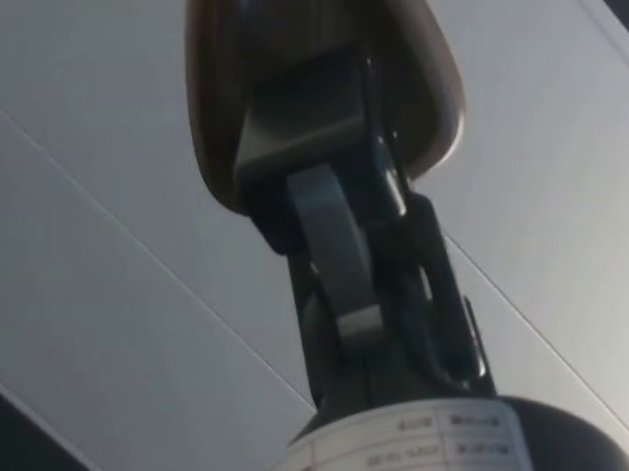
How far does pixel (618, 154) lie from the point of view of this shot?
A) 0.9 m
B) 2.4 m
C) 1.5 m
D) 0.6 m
C)
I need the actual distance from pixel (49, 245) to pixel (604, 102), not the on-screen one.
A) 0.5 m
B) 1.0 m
B)
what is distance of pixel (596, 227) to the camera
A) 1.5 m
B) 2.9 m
A)
